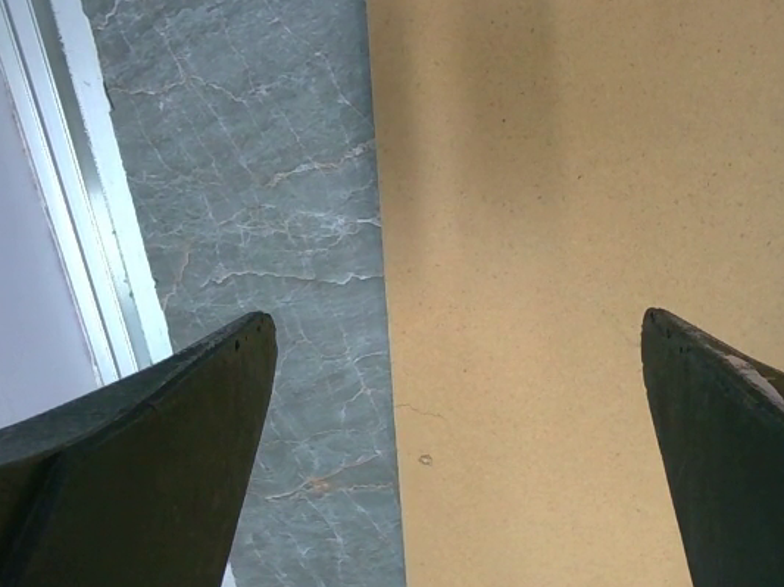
Query: Is the pointing axis of your fingers within 1.4 inches of the brown backing board at (712, 109)?
Result: No.
Query: I need the approach-axis distance from the fingertips to the brown backing board at (712, 109). Use inches. Roughly is fine.
Result: 3
Query: How far does the aluminium rail at (80, 155) lie from the point of view of this shot, in inches? Roughly is fine.
Result: 10
Query: teleop check: sideways distance from claw to the aluminium rail at (80, 155), in inches? Roughly is fine.
Result: left 6
